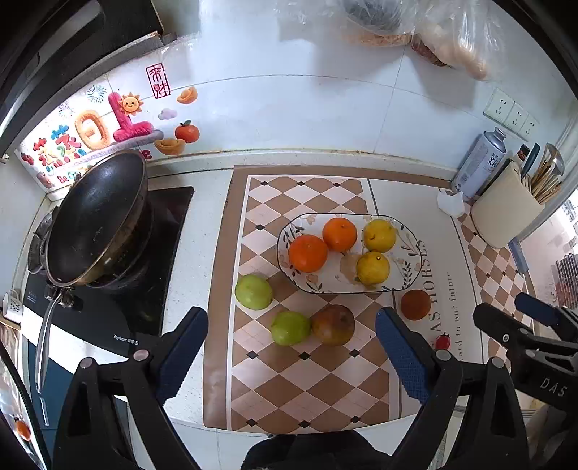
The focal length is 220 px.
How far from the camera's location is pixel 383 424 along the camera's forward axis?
25.7 cm

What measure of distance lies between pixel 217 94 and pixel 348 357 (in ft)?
1.750

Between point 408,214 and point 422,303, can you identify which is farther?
point 408,214

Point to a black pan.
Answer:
(96, 216)

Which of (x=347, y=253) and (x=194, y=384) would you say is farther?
(x=347, y=253)

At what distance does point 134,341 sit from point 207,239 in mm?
252

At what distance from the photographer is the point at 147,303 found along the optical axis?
34.6 centimetres

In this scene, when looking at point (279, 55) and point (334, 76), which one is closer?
point (279, 55)

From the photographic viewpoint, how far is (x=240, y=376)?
30.2 cm

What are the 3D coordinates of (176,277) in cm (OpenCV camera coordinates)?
(-21.6, 6.0, 37.9)

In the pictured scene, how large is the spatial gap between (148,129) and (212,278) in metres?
0.381

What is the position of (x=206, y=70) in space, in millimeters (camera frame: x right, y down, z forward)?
(-155, -322, 292)

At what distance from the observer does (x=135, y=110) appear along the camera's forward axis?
331 mm

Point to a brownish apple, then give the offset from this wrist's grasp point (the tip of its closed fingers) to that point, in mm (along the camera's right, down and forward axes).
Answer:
(332,323), offset (58, 74, 160)

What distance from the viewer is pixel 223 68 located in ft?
0.963

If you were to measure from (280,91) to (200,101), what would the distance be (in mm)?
164

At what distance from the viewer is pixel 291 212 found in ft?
1.470

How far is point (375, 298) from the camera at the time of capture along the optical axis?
36.5cm

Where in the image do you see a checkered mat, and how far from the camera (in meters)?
(289, 383), 0.299 meters

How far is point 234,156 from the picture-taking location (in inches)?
19.02
